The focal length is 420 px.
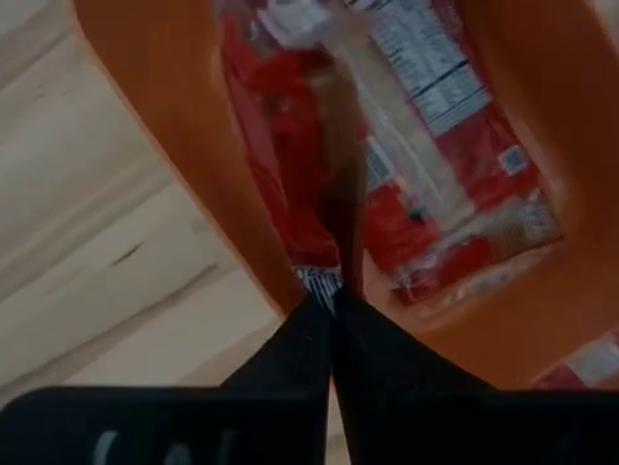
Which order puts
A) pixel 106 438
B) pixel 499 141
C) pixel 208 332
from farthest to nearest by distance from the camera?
pixel 208 332 > pixel 499 141 > pixel 106 438

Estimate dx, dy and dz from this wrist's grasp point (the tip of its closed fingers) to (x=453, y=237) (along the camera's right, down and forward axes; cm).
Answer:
(7.6, -1.8, 13.2)

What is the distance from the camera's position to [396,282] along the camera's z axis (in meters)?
0.254

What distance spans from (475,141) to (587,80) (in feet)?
0.182

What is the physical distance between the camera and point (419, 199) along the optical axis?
233mm

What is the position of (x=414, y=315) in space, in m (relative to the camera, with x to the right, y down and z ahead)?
(0.066, 0.053, 0.266)

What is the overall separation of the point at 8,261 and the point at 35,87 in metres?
0.116

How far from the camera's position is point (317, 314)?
0.281 ft

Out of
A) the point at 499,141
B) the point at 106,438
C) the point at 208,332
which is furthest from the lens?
the point at 208,332

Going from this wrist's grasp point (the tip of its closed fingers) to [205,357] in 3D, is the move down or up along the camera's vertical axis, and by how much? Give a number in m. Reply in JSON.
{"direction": "down", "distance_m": 0.064}

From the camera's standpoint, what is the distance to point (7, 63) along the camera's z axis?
0.850 feet

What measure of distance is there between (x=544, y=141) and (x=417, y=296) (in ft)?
0.378

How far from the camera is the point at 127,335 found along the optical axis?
0.277m

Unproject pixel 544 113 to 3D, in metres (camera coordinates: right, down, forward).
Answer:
(0.129, -0.065, 0.232)

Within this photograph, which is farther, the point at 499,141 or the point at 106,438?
the point at 499,141

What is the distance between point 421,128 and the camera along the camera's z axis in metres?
0.229

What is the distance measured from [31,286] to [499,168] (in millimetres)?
303

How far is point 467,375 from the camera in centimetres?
6.2

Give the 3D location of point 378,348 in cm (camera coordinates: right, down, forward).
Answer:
(1.2, 2.0, 7.1)

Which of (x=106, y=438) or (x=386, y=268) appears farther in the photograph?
(x=386, y=268)

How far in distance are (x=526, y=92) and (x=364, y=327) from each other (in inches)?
8.38

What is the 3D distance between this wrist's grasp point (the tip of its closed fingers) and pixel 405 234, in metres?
0.138

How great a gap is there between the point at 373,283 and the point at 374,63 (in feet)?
0.409

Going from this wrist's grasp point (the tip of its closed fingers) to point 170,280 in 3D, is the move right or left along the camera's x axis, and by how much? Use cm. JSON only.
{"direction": "left", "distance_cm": 9.9}

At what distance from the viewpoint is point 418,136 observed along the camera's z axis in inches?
9.02

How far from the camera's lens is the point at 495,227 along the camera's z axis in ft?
0.800
